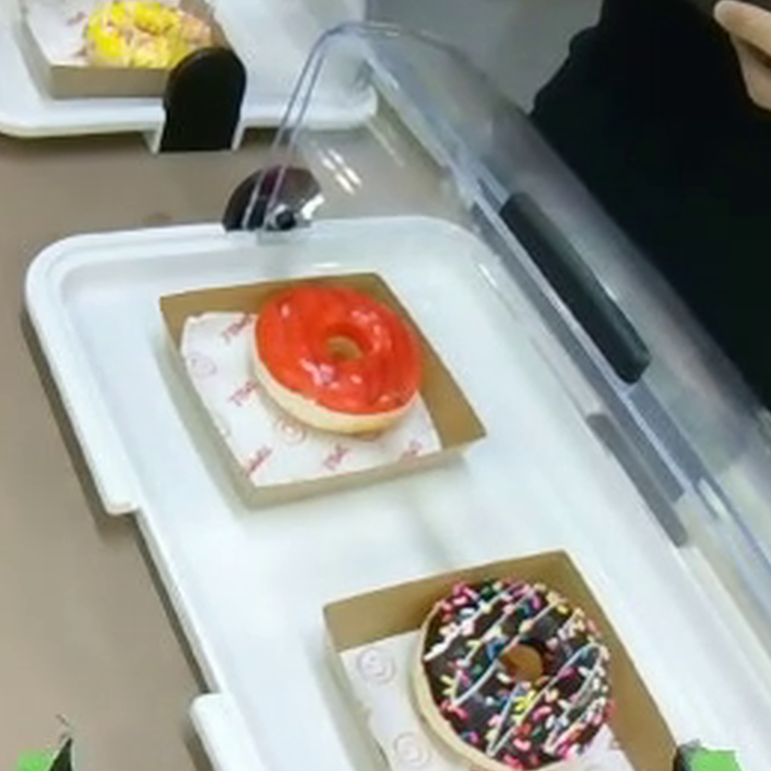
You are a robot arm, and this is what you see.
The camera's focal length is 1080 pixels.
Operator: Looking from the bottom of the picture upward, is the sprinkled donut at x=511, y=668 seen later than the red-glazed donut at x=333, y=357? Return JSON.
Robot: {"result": "no"}
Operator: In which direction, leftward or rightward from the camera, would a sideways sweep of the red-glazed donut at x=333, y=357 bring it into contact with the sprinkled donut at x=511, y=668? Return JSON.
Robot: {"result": "rightward"}
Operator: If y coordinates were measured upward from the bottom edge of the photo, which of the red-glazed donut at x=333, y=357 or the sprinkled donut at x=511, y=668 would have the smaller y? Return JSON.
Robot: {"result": "the sprinkled donut"}
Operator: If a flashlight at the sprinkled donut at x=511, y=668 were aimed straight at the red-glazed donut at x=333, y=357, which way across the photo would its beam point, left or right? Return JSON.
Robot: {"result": "left"}
